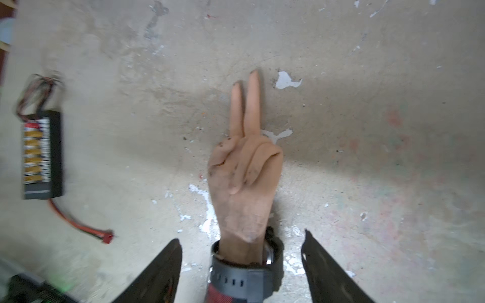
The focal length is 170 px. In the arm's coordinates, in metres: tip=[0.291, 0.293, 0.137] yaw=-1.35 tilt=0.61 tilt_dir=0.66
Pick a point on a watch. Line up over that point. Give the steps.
Watch: pixel (250, 282)
Spot straight below the gripper: (263, 215)
Offset right in the image: about -0.007 m
Offset up in the image: about -0.046 m
Image right, in the arm's axes = (cos(yaw), sin(yaw)) = (cos(-1.35), sin(-1.35)) = (0.219, -0.976)
Image up, in the arm's axes = (-sin(yaw), cos(yaw)) = (0.976, 0.219)
Move = offset right * image right + offset up * image up = -0.007 * (0.219, -0.976) + (-0.046) * (0.976, 0.219) = (-0.046, -0.003) m
New position = tip + move = (0.291, 0.293) + (-0.046, -0.003) = (0.245, 0.290) m
Length of the move = sqrt((-0.046)^2 + (-0.003)^2) = 0.046 m
Lined up before moving (within 0.02 m)? 0.046 >= 0.02, so no
